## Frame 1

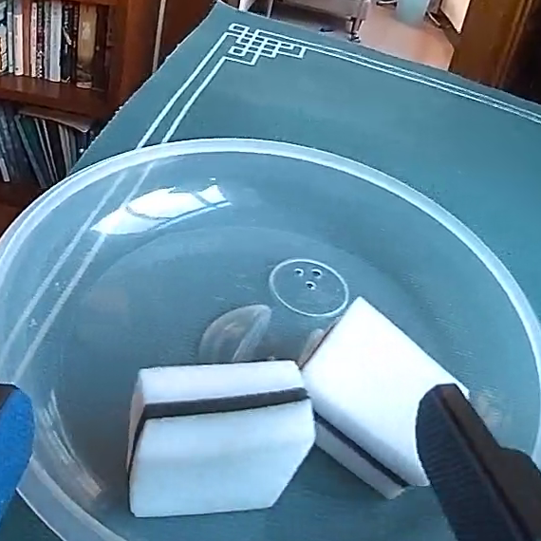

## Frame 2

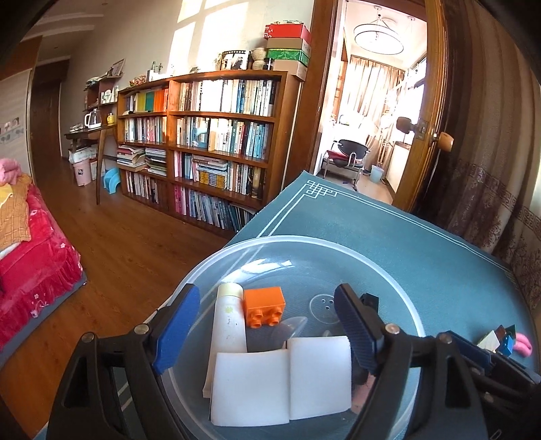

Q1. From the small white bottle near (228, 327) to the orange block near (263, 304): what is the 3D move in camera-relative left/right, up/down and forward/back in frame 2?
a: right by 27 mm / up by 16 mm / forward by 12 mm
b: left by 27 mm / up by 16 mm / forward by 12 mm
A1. a

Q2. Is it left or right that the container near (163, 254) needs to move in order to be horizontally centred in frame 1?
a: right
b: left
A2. a

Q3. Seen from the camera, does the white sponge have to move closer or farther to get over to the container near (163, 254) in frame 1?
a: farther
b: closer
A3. a

